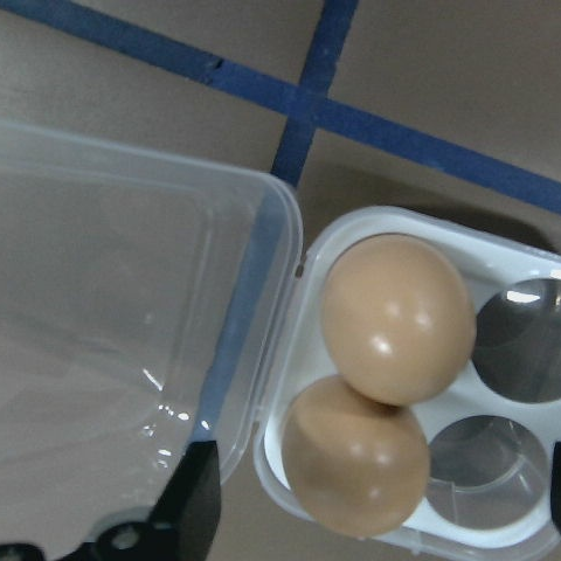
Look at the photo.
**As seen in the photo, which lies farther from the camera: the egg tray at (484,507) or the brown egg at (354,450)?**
egg tray

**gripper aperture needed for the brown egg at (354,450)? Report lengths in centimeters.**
4.3

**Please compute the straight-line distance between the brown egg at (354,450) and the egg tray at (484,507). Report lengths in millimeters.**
69

